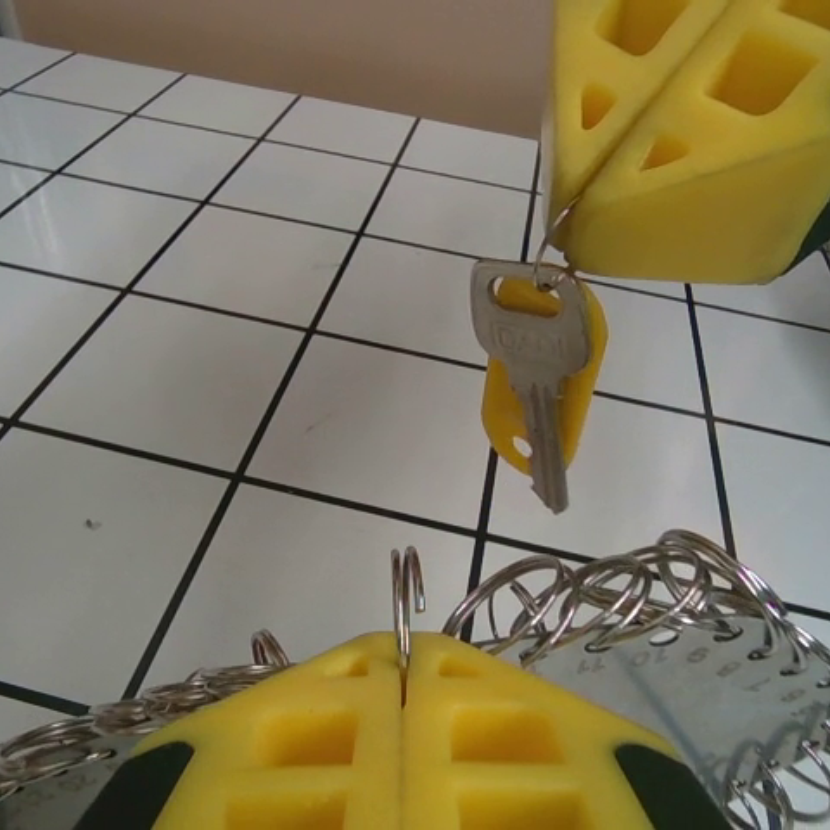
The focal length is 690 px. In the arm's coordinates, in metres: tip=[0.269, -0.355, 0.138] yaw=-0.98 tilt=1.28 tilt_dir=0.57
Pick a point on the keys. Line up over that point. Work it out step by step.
Keys: at (536, 370)
Where the gripper would land: below the picture
Error right in the picture ≈ 0.021 m
Error up in the picture ≈ 0.044 m
Picture right, in the arm's axes = (cos(yaw), sin(yaw)) = (cos(-0.98), sin(-0.98)) = (0.557, -0.830)
Picture up, in the arm's axes = (-sin(yaw), cos(yaw)) = (0.830, 0.557)
Move = error right × picture right + error up × picture up = 0.021 × (0.557, -0.830) + 0.044 × (0.830, 0.557) = (0.048, 0.007) m
Target = tip + move = (0.269, -0.355) + (0.048, 0.007) = (0.317, -0.348) m
Distance to move = √(0.048² + 0.007²) = 0.049 m
Lined up before moving (within 0.02 m)? 0.049 ≥ 0.02, so no
